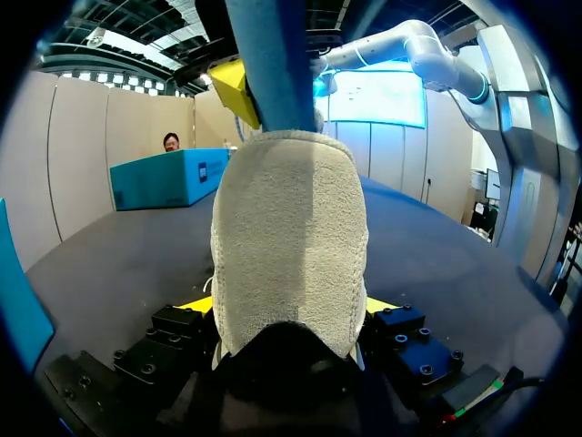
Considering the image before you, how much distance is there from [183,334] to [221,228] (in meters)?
0.052

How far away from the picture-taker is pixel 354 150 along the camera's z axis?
2.052m

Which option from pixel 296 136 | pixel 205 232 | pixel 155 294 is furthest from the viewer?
pixel 205 232

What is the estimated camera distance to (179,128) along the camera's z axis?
217.9 cm

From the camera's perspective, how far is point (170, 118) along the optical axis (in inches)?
78.37

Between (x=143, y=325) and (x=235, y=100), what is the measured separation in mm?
175

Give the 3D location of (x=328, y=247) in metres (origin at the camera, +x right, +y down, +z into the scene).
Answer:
(0.016, 0.010, 0.075)

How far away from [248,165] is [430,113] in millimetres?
2793

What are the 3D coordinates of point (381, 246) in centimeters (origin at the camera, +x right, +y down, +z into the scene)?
(12.8, 3.2, 24.4)

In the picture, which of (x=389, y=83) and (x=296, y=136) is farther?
(x=389, y=83)

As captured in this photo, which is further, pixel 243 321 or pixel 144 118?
pixel 144 118

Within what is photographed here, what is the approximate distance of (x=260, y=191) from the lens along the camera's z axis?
75mm

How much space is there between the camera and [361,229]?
7.8 centimetres

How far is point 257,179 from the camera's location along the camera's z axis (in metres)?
0.075

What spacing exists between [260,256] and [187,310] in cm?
5.2

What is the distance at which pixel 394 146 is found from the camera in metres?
1.873

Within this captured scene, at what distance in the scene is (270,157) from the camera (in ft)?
0.242

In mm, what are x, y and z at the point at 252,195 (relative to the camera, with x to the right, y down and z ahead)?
(-15, -11, 75)

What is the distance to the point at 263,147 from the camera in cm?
7.3

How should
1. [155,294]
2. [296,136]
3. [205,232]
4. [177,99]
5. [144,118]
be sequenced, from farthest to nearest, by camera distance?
[177,99] > [144,118] > [205,232] > [155,294] > [296,136]

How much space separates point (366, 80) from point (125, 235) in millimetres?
1925

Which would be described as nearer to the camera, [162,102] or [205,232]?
[205,232]

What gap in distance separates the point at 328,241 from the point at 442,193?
2791 millimetres
